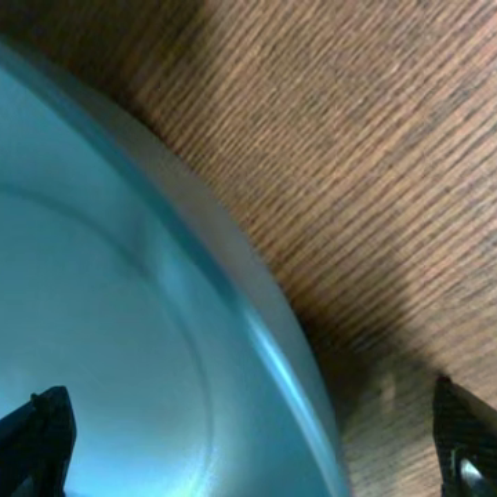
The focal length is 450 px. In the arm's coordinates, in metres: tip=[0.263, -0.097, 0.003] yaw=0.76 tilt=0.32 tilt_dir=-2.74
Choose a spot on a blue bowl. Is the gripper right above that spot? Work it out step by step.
Blue bowl: at (14, 278)
Spot straight below the gripper: (258, 379)
Error right in the picture ≈ -0.070 m
Error up in the picture ≈ 0.017 m
Picture right, in the arm's axes = (cos(yaw), sin(yaw)) = (cos(0.76), sin(0.76)) = (0.725, 0.689)
Picture up, in the arm's axes = (-sin(yaw), cos(yaw)) = (-0.689, 0.725)
Move = error right * picture right + error up * picture up = -0.070 * (0.725, 0.689) + 0.017 * (-0.689, 0.725) = (-0.062, -0.036) m
New position = tip + move = (0.263, -0.097) + (-0.062, -0.036) = (0.201, -0.133) m
Length of the move = sqrt((-0.062)^2 + (-0.036)^2) = 0.072 m
Lined up (within 0.02 m)? 0.072 >= 0.02, so no
